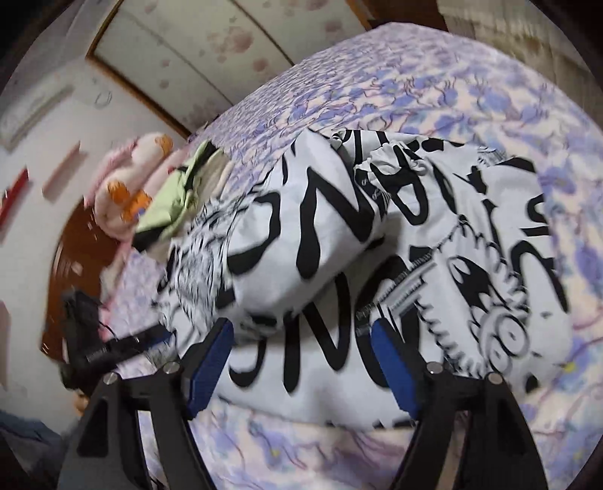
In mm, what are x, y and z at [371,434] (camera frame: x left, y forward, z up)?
(-56, 144, -144)

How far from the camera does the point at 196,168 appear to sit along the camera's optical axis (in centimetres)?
50.3

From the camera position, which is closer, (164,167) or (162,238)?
(162,238)

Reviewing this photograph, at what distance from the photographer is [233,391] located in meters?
0.22

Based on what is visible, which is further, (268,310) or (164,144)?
(164,144)

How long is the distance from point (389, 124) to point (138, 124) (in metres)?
2.39

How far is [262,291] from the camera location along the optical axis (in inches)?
6.24

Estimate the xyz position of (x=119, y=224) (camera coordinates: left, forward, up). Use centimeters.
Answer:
(111.1, 106.7, 21.9)

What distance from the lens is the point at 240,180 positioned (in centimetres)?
47.9

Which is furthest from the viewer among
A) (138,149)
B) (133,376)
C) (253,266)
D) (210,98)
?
(210,98)

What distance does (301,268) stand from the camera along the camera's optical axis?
5.95 inches

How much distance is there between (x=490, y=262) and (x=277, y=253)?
162 mm

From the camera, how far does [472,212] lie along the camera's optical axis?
0.518 feet

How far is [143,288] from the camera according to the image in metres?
0.59

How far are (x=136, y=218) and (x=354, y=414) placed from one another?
1358 mm

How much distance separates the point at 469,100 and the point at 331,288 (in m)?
0.34

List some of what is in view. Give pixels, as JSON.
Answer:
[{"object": "purple floral sheet", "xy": [470, 87]}]

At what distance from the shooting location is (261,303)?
0.16m
